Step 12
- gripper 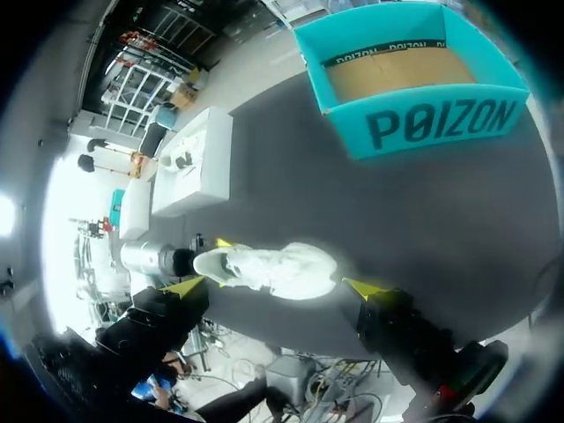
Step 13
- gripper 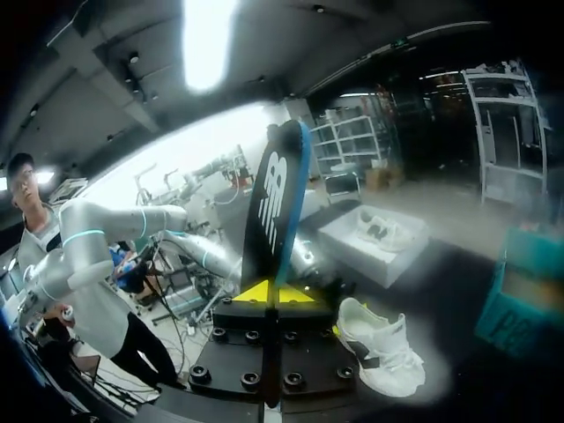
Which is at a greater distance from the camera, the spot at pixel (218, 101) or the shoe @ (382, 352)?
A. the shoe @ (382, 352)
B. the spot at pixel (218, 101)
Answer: B
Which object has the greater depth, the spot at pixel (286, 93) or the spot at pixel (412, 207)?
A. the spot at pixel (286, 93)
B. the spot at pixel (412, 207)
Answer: A
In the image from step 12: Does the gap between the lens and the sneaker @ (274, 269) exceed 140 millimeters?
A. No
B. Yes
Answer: B
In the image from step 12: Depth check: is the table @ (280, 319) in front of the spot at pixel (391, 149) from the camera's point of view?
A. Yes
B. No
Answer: B
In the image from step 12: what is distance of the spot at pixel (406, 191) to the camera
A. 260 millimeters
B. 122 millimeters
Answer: A
